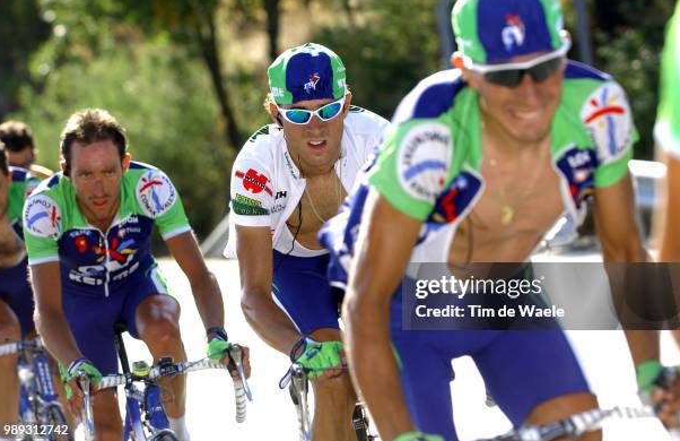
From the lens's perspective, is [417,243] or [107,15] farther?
[107,15]

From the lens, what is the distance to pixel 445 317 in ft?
30.2

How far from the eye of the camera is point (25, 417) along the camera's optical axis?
15969mm

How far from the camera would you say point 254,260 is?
12078 millimetres

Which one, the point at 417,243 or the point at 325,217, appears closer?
the point at 417,243

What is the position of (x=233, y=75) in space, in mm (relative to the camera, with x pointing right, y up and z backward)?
(-2204, 2997, -57219)

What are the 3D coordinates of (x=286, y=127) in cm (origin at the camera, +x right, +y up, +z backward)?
(-24, 41, -1220)

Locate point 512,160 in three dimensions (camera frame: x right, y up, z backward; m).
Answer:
(0.52, 0.18, -8.34)

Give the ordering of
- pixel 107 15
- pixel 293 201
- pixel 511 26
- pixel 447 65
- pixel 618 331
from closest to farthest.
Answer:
pixel 511 26 → pixel 293 201 → pixel 618 331 → pixel 447 65 → pixel 107 15

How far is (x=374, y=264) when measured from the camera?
26.1 ft

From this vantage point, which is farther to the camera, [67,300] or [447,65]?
[447,65]

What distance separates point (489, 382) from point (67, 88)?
1965 inches

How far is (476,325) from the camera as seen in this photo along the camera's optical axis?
9.23m

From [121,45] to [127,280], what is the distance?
159 ft

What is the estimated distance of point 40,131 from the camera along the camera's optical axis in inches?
2188

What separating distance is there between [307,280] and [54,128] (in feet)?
142

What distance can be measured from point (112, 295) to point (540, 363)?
19.1 feet

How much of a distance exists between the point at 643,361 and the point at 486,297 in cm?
149

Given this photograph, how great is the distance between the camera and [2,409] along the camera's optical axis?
54.0 feet

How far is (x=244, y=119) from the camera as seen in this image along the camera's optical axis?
183 feet

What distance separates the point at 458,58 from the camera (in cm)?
819

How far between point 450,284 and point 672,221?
222cm

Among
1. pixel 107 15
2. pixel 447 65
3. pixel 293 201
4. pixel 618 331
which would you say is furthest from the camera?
pixel 107 15
